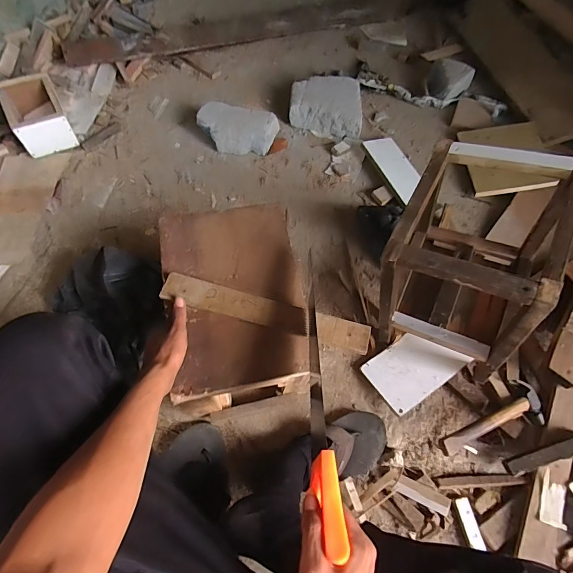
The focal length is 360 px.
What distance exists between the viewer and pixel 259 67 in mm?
1164

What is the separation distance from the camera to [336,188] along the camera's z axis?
96.2 centimetres

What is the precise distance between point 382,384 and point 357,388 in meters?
0.05

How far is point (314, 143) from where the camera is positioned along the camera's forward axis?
102.8 centimetres

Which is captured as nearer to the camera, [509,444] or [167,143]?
[509,444]

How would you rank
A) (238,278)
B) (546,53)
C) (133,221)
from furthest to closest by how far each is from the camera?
(546,53) > (133,221) > (238,278)

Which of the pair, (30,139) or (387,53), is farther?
(387,53)

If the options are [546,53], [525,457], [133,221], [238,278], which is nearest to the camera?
[238,278]

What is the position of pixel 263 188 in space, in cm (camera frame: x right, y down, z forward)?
(-6.0, -25.9, 95.9)

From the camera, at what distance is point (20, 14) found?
1115mm

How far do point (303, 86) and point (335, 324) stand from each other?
0.79 m

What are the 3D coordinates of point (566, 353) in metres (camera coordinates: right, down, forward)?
(0.560, 0.134, 0.725)

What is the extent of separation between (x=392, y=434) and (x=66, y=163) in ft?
3.43

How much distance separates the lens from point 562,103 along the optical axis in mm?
1072

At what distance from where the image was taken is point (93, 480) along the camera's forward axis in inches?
12.67

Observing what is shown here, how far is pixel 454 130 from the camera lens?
1053mm

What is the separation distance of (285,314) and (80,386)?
0.28 metres

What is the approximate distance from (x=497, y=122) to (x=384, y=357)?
0.80 metres

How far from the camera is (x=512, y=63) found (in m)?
1.16

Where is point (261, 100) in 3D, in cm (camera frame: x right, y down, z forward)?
(-7.6, -57.4, 111.7)

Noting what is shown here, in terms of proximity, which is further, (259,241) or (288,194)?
(288,194)

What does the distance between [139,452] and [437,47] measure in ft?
4.74

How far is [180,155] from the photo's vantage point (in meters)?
1.00
